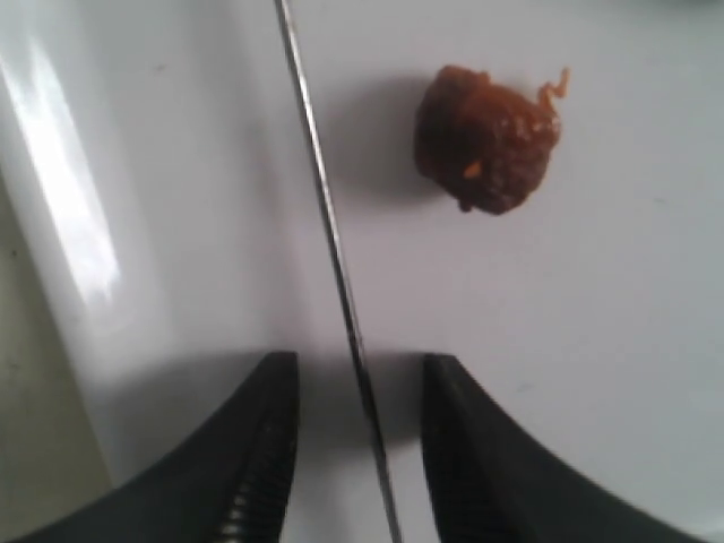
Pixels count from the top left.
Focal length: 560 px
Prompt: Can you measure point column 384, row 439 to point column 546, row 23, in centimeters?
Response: roughly 9.1 cm

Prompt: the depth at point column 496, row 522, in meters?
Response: roughly 0.066 m

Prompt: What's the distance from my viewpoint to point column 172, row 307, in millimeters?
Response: roughly 115 mm

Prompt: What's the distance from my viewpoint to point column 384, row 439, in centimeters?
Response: roughly 12.5 cm

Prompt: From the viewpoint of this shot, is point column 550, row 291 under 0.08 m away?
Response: no

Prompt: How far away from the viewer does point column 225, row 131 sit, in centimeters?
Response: roughly 10.7 cm

